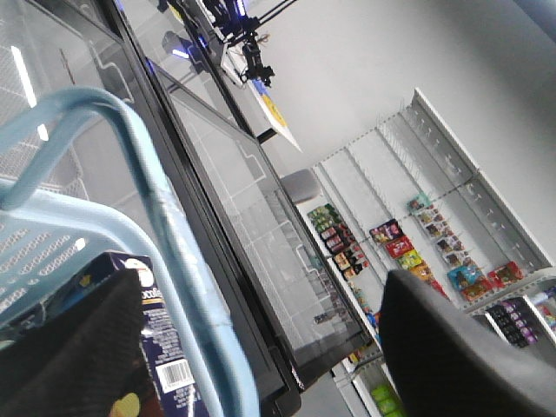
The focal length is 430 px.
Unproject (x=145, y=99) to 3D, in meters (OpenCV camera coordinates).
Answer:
(-0.293, -0.214, 1.034)

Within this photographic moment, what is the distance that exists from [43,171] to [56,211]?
1.50 inches

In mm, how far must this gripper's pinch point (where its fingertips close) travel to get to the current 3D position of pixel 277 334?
787

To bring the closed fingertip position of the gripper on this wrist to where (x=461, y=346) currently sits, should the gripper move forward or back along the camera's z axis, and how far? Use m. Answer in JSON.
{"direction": "back", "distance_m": 0.042}

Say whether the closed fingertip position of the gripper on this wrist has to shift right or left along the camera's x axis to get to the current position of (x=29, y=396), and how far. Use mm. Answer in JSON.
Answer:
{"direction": "left", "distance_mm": 33}

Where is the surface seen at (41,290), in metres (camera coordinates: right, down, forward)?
(-0.170, 0.076, 0.326)

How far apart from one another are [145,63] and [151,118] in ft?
0.59

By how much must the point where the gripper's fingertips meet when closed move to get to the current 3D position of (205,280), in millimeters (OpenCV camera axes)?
(-25, 6, 49)

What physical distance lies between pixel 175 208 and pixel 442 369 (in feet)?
0.39

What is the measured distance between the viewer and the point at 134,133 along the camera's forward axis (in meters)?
0.19

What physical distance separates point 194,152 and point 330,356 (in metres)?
0.62

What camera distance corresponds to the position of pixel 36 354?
0.240 ft

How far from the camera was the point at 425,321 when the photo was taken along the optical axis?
0.290 feet

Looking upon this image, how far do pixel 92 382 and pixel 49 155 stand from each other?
0.18 meters

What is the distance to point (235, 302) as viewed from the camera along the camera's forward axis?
2.665 feet

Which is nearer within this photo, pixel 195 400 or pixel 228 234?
pixel 195 400

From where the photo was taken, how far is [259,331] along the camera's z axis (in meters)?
0.82

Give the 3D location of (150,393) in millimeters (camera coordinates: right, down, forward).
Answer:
(-68, 119, 253)

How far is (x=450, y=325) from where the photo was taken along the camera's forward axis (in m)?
0.09

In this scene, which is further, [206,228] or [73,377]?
[206,228]

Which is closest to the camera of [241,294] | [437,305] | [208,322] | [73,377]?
[73,377]

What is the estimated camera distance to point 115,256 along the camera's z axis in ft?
1.00

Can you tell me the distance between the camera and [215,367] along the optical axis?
0.16 metres

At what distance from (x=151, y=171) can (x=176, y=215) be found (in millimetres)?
24

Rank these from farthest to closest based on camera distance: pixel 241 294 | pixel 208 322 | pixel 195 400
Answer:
pixel 241 294, pixel 195 400, pixel 208 322

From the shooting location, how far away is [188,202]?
900 mm

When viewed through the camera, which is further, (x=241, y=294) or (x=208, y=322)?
(x=241, y=294)
